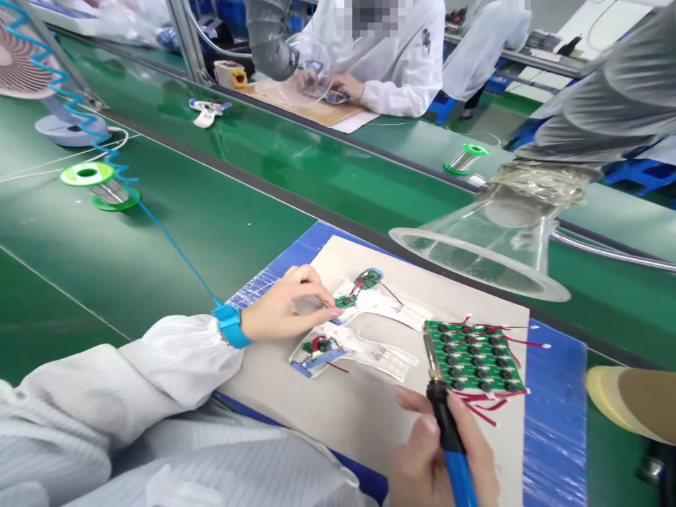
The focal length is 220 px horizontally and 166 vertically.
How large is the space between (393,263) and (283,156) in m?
0.679

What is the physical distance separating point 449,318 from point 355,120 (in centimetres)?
76.6

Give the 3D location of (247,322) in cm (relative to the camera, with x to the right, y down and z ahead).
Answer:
(-9.6, 9.6, 22.3)

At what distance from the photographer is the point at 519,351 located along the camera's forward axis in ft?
1.170

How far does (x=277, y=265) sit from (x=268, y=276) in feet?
0.091

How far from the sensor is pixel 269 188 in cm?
42.5

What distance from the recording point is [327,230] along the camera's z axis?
0.394m

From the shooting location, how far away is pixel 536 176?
0.237 m

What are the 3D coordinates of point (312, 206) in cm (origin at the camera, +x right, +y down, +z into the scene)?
(-5.3, -12.6, 43.2)

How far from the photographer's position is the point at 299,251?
0.364m

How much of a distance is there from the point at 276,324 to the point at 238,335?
0.045 m

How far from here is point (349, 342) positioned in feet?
0.976

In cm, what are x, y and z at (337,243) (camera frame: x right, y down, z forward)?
(-0.3, -2.4, 38.3)

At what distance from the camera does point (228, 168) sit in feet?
1.495

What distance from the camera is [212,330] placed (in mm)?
224

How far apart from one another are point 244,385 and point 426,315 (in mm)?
268

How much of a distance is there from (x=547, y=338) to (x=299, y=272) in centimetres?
40.6

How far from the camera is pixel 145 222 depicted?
35.4 cm
